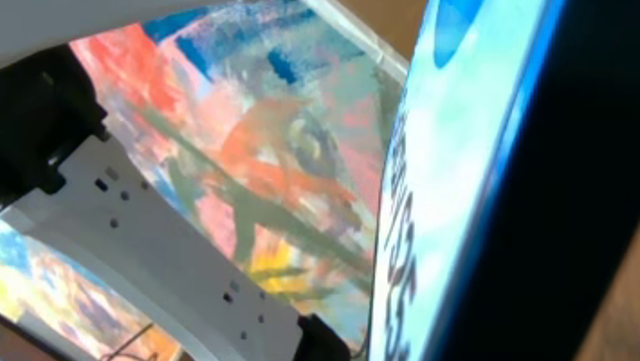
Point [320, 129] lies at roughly 105 centimetres from the camera.
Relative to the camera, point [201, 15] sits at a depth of 98 centimetres.
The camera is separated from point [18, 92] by 32 centimetres.
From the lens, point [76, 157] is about 35 centimetres away.
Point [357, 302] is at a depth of 133 centimetres.
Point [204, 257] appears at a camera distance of 40 centimetres.
